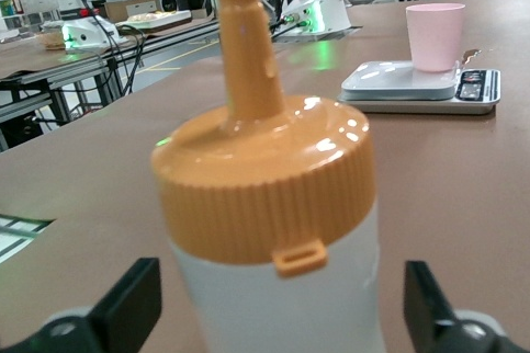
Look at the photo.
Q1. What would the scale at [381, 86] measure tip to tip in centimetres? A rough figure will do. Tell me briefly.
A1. About 20cm.

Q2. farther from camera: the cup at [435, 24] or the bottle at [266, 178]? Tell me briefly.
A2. The cup lies farther out.

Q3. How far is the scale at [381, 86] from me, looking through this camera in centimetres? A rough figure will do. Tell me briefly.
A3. 54cm from the camera.

